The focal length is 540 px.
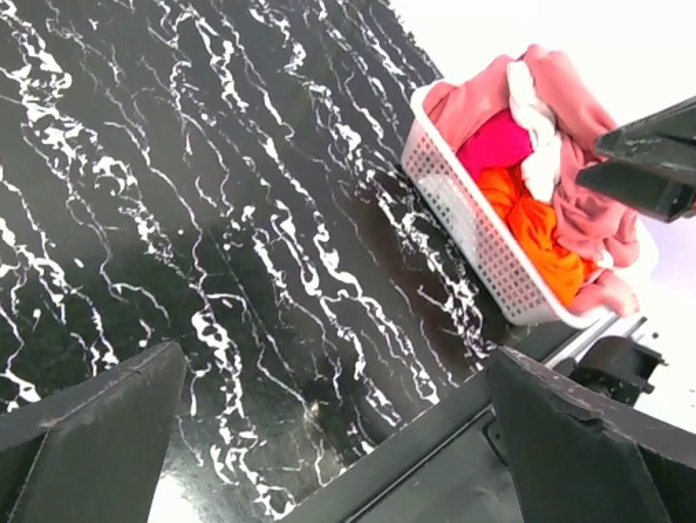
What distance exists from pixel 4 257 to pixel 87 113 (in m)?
0.186

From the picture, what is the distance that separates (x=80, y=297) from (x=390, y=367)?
319mm

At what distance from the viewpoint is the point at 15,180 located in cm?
49.4

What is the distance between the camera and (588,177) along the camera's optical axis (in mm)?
453

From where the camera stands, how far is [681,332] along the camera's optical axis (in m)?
0.809

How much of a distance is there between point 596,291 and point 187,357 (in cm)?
45.5

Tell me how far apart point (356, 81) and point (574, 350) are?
49.0cm

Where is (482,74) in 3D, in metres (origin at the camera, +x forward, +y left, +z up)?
(0.654, -0.161, 0.224)

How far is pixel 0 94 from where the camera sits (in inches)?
20.81

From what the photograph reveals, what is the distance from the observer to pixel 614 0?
28.96 inches

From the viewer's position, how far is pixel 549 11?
2.623ft

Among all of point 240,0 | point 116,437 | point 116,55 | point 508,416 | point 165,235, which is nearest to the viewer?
point 116,437

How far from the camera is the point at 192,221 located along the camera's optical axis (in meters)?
0.558

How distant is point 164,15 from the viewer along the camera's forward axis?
2.220ft

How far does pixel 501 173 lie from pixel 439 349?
22.2 cm

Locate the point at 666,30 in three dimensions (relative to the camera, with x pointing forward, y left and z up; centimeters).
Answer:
(70.4, -41.1, 29.7)

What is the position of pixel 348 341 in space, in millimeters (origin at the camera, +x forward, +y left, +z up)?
(575, 0, -86)

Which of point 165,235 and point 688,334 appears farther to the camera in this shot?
point 688,334

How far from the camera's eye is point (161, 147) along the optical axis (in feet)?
1.914

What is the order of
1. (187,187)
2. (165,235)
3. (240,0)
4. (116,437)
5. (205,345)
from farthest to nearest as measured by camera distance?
1. (240,0)
2. (187,187)
3. (165,235)
4. (205,345)
5. (116,437)

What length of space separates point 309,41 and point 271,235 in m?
0.345

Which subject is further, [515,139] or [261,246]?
[515,139]

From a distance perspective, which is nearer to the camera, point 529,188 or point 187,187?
point 187,187
